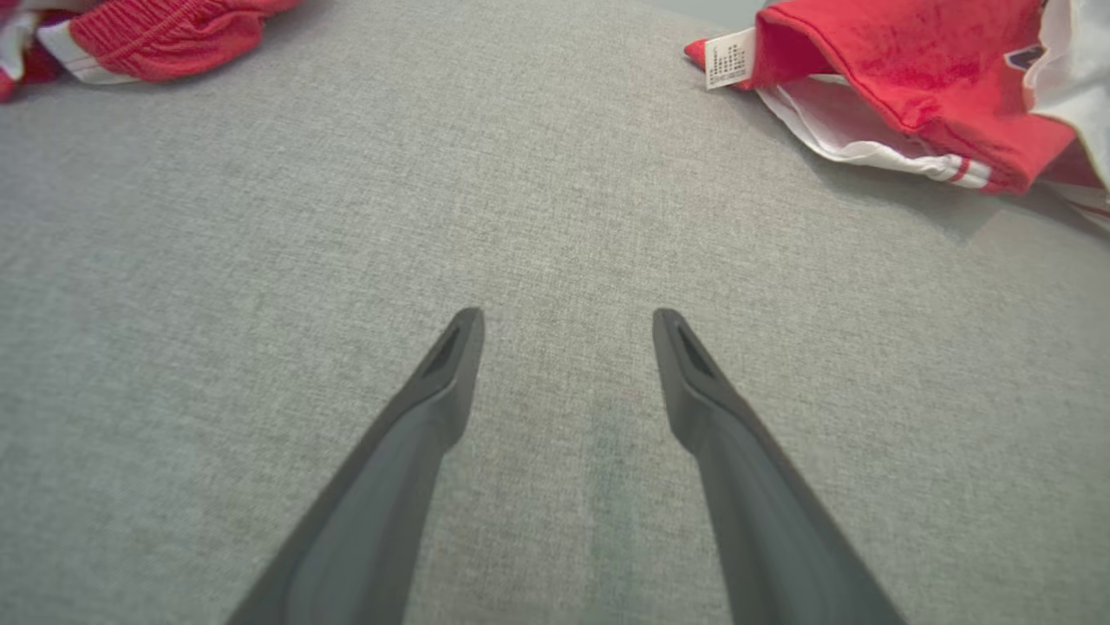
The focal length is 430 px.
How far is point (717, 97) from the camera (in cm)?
23.5
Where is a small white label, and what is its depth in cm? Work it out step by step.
Position in the image: (730, 50)
Endpoints: (706, 64), (754, 53)
Size in the image = √((754 - 706)² + (64 - 53)²) = 49 px
Physical size ≈ 2.5 cm
Depth = focal length · physical size / size in the image = 430 · 2.5 / 49 = 21.9 cm
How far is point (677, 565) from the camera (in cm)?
11.3
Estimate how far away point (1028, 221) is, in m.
0.23
